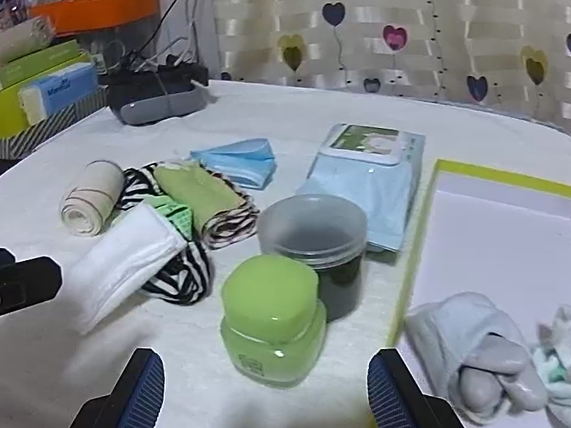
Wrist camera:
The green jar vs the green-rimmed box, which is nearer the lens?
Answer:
green jar
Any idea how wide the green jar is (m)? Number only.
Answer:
0.056
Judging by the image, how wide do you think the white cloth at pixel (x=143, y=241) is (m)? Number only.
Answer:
0.042
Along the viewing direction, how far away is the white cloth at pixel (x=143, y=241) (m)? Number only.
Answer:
0.286
